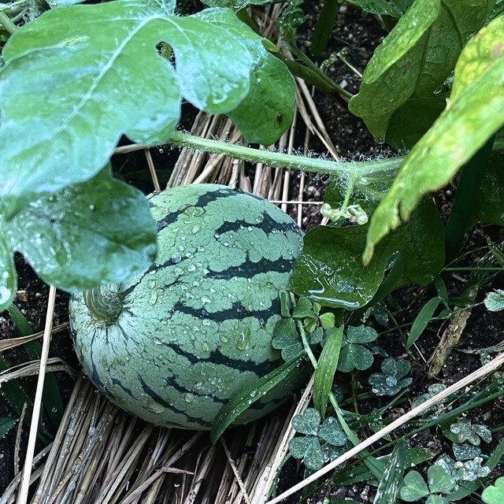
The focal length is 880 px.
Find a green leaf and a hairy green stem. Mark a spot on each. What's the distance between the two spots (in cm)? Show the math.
Green leaf: pixel (347, 270), depth ≈ 54.9 cm
Hairy green stem: pixel (293, 160), depth ≈ 50.9 cm
Gap across the image ≈ 7.4 cm
Depth gap = 54.9 − 50.9 = 4.0 cm
Total distance = √(gap across the image² + depth gap²) = √(7.4² + 4.0²) = 8.4 cm
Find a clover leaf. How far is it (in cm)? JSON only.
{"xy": [316, 439], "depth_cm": 52.6}
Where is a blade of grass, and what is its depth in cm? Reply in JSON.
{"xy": [327, 370], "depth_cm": 53.3}
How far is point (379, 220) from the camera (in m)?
0.371
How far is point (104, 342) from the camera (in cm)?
56.7
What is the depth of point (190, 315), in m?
0.550
